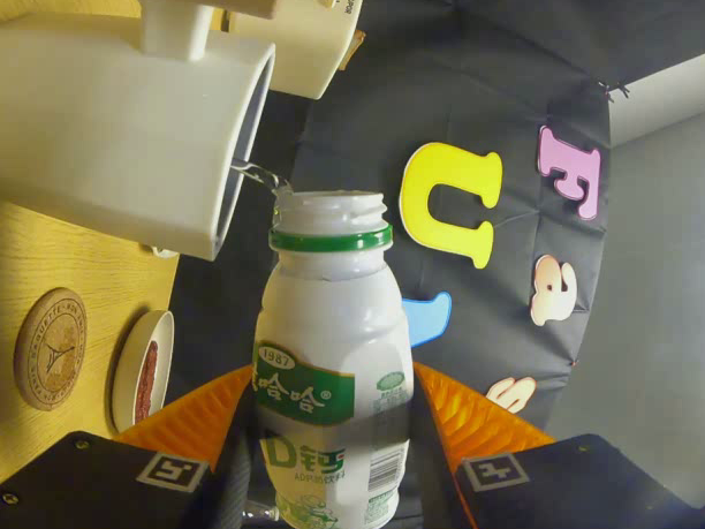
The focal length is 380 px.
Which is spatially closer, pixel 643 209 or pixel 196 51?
pixel 196 51

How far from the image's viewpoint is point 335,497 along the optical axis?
0.119m

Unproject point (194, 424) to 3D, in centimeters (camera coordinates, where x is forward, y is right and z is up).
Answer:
(9.9, -4.7, -5.8)

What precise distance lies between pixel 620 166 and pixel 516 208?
263.8 cm

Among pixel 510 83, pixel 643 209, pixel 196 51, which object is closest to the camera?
pixel 196 51

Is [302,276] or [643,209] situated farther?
[643,209]

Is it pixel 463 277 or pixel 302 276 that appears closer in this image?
pixel 302 276

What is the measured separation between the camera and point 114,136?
3.36 inches

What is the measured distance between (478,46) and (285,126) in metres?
0.870

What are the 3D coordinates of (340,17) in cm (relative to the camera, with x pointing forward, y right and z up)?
(39.7, -1.4, 36.9)

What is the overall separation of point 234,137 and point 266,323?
0.062m

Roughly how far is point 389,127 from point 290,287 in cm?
97.0

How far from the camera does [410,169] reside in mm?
984

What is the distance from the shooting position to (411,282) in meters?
0.965

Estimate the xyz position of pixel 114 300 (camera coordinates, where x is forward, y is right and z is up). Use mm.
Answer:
(325, -237, -49)

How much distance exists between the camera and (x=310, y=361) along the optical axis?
10.3 cm

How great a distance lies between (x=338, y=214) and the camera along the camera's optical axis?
100 millimetres

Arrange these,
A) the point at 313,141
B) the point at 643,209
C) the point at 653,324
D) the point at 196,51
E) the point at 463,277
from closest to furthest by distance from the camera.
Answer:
the point at 196,51, the point at 313,141, the point at 463,277, the point at 653,324, the point at 643,209

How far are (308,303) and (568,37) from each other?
1884mm

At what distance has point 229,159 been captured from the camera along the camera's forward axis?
9.5 cm

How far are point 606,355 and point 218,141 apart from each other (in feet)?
10.048

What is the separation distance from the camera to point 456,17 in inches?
43.25

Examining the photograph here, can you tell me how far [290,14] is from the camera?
372 millimetres
